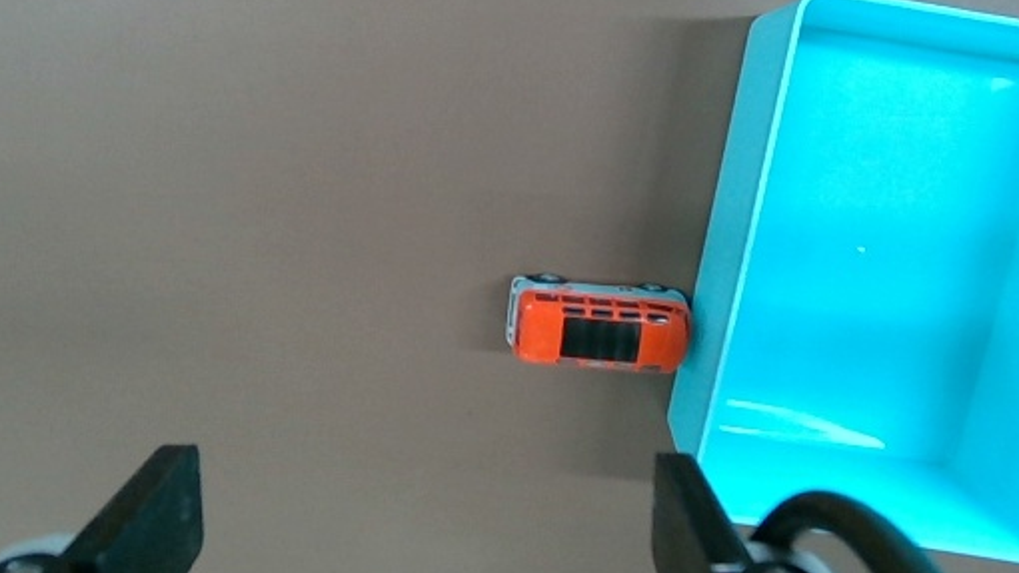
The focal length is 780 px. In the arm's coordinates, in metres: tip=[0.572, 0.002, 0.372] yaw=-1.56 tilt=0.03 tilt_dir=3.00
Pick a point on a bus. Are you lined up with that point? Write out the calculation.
Bus: at (596, 330)
Where the gripper would land: (465, 191)
Offset right in the picture ≈ 0.083 m
Offset up in the picture ≈ -0.084 m
Picture right, in the arm's axes = (cos(yaw), sin(yaw)) = (cos(-1.56), sin(-1.56)) = (0.011, -1.000)
Picture up, in the arm's axes = (-sin(yaw), cos(yaw)) = (1.000, 0.011)
Move = offset right * picture right + offset up * picture up = 0.083 * (0.011, -1.000) + (-0.084) * (1.000, 0.011) = (-0.083, -0.084) m
New position = tip + move = (0.572, 0.002) + (-0.083, -0.084) = (0.489, -0.082) m
Length of the move = sqrt((-0.083)^2 + (-0.084)^2) = 0.118 m
Lined up (within 0.02 m)? 0.118 >= 0.02, so no
